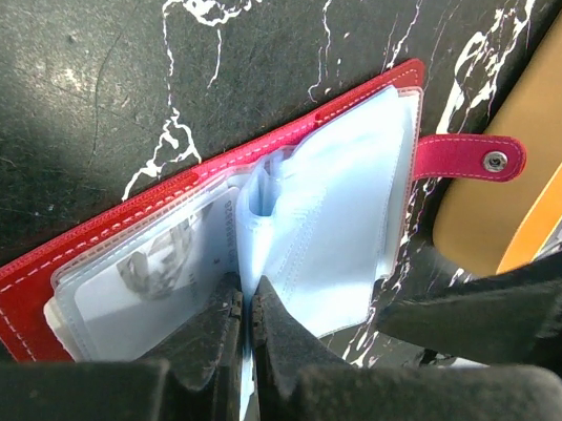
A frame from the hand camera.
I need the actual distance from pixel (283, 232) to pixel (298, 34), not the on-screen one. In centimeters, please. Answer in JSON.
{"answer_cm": 5.7}

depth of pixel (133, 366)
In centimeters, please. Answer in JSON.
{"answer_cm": 3.2}

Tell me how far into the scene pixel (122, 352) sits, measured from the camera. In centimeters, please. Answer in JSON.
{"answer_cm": 11.7}

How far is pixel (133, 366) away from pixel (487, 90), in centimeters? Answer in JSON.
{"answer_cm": 24.2}

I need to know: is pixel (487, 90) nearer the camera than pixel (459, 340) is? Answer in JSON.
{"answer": false}

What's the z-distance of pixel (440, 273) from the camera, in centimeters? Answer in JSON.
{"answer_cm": 33.3}

